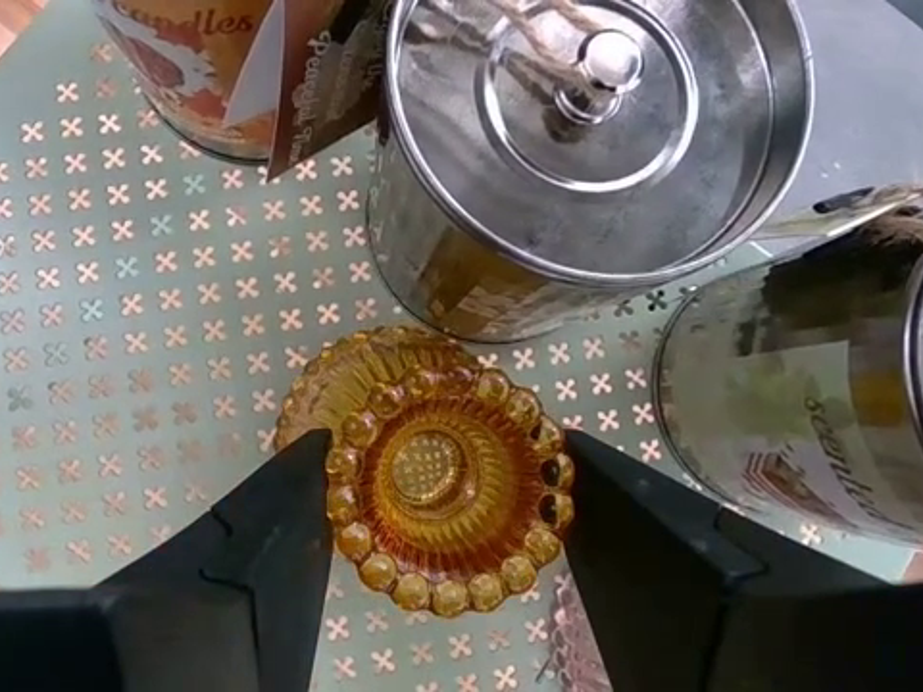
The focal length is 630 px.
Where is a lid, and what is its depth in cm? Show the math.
Pixel: (602, 145)
Edges: (400, 141), (804, 141)
Size in pixels = 804 − 400 = 404 px
Actual size ≈ 7.2 cm
Depth = focal length × actual size ÷ size in pixels = 630 × 7.2 ÷ 404 = 11.2 cm
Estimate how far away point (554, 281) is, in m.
0.107
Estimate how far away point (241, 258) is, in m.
0.193
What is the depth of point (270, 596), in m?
0.065
